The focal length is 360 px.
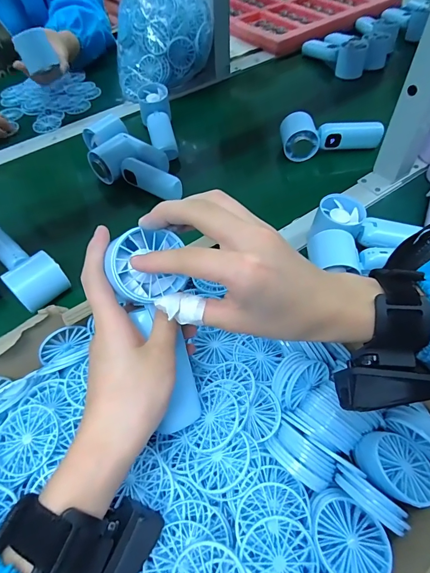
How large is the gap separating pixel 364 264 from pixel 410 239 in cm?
5.3

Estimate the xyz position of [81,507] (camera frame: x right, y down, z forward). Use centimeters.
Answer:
(-7.1, 11.7, 18.9)

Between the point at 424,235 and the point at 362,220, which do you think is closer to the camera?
the point at 424,235

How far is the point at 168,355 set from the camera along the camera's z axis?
24.1 cm

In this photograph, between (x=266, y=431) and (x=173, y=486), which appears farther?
(x=266, y=431)

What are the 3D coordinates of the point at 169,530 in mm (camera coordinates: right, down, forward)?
(-31, 167, 245)

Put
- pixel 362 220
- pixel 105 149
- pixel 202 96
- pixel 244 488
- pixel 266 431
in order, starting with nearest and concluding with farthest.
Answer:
pixel 244 488
pixel 266 431
pixel 362 220
pixel 105 149
pixel 202 96

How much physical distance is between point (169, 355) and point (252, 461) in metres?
0.104

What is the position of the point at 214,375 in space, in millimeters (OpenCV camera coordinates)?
(0, 81, 323)

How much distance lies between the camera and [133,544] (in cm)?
21.8

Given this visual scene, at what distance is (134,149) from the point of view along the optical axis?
21.48 inches

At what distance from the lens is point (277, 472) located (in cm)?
26.2

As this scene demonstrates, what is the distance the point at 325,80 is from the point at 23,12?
65.3 cm

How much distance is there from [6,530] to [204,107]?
791 mm

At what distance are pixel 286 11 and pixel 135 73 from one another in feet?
1.454

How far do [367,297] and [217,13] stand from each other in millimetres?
645

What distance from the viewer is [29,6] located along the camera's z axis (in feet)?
2.461

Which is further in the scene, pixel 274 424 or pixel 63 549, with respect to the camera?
pixel 274 424

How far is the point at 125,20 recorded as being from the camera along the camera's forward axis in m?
0.668

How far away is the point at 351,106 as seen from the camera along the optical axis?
75.0 cm

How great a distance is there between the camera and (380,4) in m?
0.843

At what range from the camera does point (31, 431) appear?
28.5cm

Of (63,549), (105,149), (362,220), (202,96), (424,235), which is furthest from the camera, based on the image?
(202,96)
